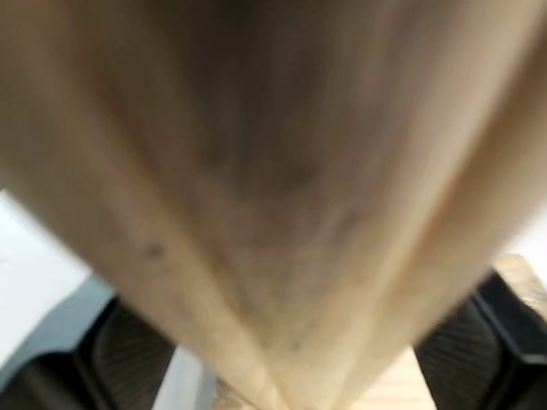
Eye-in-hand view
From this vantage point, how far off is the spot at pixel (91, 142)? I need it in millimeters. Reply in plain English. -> The spot at pixel (91, 142) has a depth from the camera of 71 millimeters.
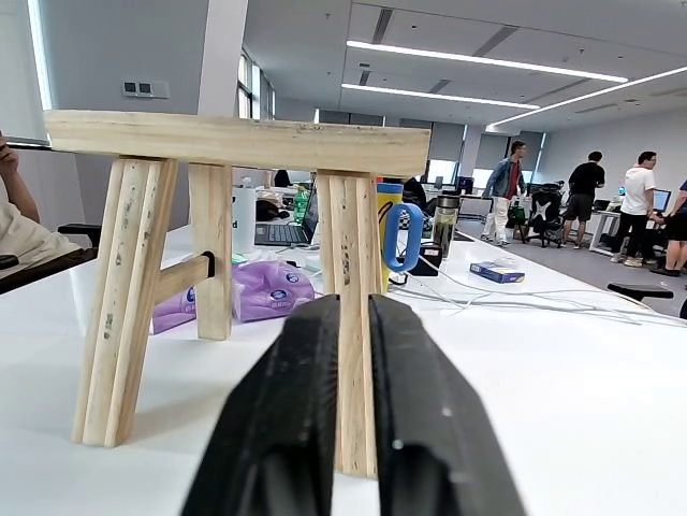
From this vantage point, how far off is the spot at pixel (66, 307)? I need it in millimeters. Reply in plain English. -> The spot at pixel (66, 307) has a depth from the camera of 460 millimeters.
